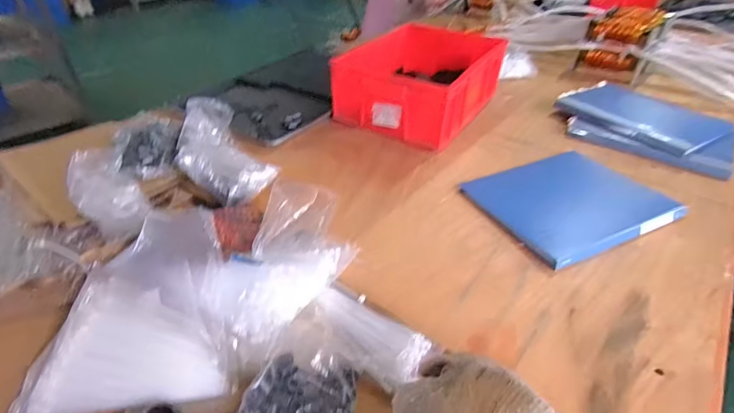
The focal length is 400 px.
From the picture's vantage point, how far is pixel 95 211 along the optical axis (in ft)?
1.986

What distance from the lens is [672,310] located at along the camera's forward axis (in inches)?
22.11

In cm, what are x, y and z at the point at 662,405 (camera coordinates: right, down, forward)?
(32.9, 22.2, 45.2)

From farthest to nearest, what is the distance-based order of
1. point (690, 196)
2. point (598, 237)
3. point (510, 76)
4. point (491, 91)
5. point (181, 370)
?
point (510, 76), point (491, 91), point (690, 196), point (598, 237), point (181, 370)

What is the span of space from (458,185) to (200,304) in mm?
505

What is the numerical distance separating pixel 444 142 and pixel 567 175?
256 mm

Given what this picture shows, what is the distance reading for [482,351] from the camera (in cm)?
49.8

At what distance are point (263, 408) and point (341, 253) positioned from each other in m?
0.250

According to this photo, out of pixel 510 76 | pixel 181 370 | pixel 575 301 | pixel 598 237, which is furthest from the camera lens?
pixel 510 76

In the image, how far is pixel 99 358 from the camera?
1.542ft

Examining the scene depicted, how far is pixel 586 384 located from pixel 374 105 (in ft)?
2.168

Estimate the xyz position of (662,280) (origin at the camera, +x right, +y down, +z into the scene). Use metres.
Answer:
(0.439, 0.111, 0.607)

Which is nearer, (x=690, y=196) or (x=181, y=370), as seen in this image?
(x=181, y=370)

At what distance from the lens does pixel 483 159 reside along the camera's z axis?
2.793 ft

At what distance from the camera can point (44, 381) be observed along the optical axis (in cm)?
44.3

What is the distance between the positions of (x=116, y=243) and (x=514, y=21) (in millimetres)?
1592

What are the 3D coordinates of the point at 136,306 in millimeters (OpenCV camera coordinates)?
(-311, 134, 525)

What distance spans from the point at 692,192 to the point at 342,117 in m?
0.732

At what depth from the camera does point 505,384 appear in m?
0.340

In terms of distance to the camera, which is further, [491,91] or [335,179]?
[491,91]

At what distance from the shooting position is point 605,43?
4.057ft

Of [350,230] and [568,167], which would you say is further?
[568,167]

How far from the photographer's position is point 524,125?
101.2 centimetres
